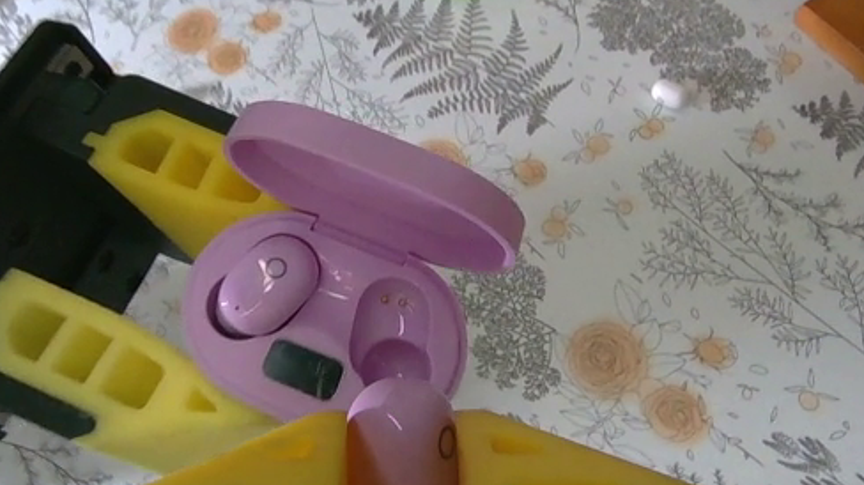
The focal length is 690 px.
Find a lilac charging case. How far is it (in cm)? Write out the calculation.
Pixel: (390, 209)
Edges: (218, 236), (465, 324)
Span in the image = sqrt((465 - 218)**2 + (324 - 236)**2) = 262 px
Real span ~ 5.4 cm
Distance = focal length * real span / span in the image = 690 * 5.4 / 262 = 14.2 cm
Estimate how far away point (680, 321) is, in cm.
36.7
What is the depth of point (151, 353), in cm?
14.1
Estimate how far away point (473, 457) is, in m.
0.08
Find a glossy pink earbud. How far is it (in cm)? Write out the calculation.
Pixel: (271, 284)
Edges: (226, 328), (307, 247)
Span in the image = sqrt((307 - 226)**2 + (328 - 247)**2) = 115 px
Real span ~ 2.2 cm
Distance = focal length * real span / span in the image = 690 * 2.2 / 115 = 13.2 cm
